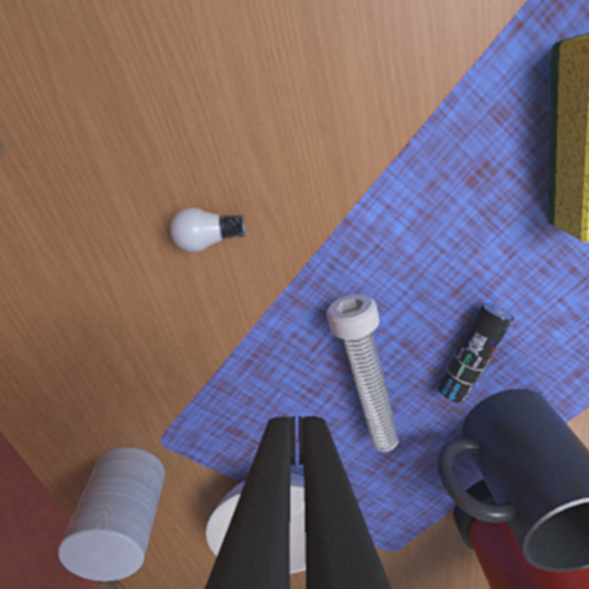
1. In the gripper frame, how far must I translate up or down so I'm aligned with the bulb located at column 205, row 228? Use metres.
up by 0.019
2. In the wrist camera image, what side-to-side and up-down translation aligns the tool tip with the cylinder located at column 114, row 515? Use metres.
left by 0.118, down by 0.161
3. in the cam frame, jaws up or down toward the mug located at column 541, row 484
down
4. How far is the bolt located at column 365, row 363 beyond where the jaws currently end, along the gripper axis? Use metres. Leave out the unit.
0.123
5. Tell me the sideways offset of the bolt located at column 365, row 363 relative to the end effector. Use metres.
right by 0.044
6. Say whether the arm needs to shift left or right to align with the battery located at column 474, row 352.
right
